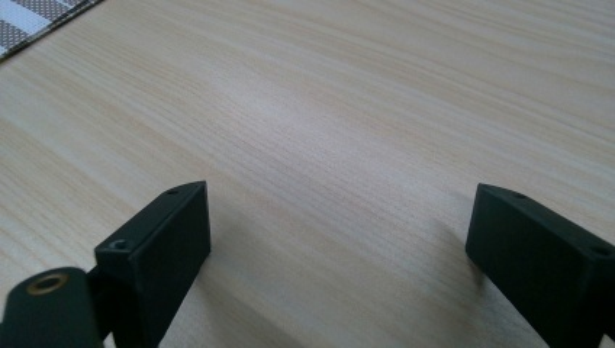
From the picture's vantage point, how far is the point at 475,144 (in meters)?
0.121

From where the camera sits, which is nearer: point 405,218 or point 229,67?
point 405,218

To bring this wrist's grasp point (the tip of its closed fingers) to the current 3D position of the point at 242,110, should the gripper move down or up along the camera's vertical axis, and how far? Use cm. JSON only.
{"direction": "up", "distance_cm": 3.4}

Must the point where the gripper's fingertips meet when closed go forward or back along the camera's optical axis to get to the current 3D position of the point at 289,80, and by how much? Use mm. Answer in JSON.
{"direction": "forward", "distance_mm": 24}

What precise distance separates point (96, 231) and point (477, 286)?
0.124 meters

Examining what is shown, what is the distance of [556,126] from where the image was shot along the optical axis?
0.409 ft

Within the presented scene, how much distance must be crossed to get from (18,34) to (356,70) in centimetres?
15.9

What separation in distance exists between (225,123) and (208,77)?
0.027 m

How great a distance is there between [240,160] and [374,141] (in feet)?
0.170

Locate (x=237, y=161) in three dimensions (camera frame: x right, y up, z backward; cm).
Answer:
(-2.6, 0.5, -11.7)

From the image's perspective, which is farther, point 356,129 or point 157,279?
point 356,129

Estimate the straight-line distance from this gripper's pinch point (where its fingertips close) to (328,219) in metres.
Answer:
0.009

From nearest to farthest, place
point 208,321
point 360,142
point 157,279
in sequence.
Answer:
point 157,279, point 208,321, point 360,142

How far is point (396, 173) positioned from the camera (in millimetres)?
115

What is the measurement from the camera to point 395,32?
0.151 metres

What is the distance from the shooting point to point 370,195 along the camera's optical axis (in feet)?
0.362

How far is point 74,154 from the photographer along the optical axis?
0.387ft

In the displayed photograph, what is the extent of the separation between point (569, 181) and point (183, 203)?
0.426 feet

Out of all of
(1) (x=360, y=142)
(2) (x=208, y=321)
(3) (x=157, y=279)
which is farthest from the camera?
(1) (x=360, y=142)

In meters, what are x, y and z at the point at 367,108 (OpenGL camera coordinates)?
(0.025, 0.027, -0.129)

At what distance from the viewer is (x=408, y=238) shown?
0.103 m

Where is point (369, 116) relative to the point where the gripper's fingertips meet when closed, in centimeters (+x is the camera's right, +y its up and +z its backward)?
(1.6, 3.2, -1.4)

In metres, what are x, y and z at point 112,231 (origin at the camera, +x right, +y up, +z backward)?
(-0.064, -0.019, -0.103)

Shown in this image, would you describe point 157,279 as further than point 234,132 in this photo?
No

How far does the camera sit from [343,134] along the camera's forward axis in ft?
0.402

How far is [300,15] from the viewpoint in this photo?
0.157 m

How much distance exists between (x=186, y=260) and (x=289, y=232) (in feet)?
0.123
